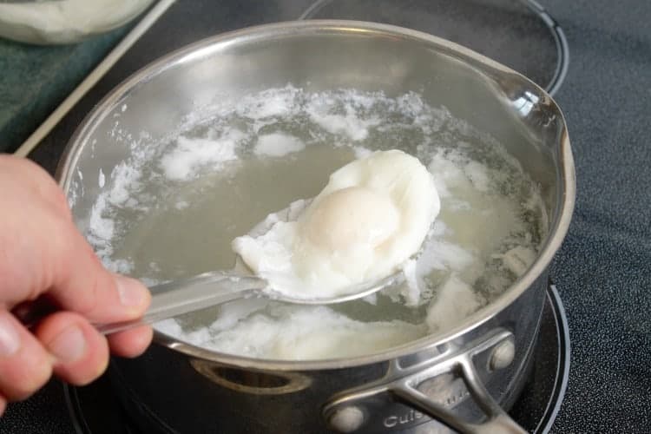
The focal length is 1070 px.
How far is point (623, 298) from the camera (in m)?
0.440
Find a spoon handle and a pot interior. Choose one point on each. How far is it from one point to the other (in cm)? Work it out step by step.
Spoon handle: pixel (164, 299), depth ≈ 34.8 cm
Pot interior: pixel (290, 150), depth ≈ 47.2 cm
Difference in the image plane ≈ 6.7 cm
Depth difference = 47.2 - 34.8 = 12.4 cm
Straight-line distance = sqrt(difference in the image plane^2 + depth difference^2) = sqrt(6.7^2 + 12.4^2) = 14.1 cm
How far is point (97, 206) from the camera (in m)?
0.443
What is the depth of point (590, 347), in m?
0.424
